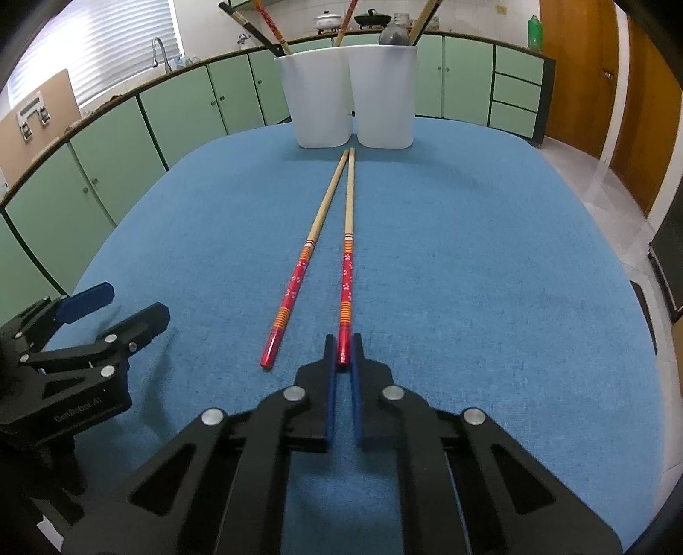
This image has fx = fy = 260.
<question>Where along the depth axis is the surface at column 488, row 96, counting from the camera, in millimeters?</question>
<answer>1306 millimeters</answer>
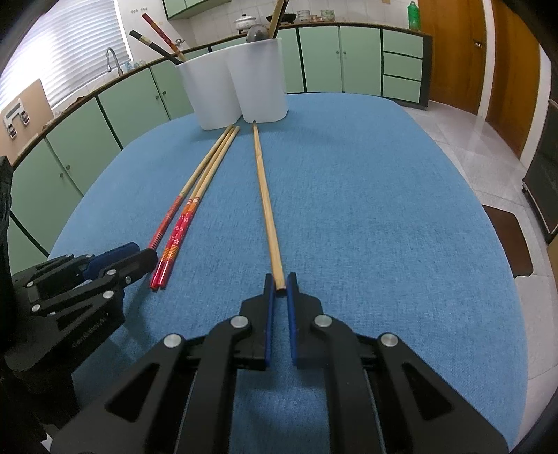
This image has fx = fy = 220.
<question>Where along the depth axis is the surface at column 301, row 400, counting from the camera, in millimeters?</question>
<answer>81 millimeters</answer>
